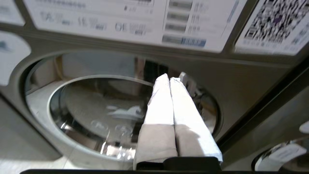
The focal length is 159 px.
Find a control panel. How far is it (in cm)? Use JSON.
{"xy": [121, 22], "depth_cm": 22.9}
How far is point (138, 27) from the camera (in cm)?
23.4
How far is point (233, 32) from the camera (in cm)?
23.6
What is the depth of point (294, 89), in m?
0.34
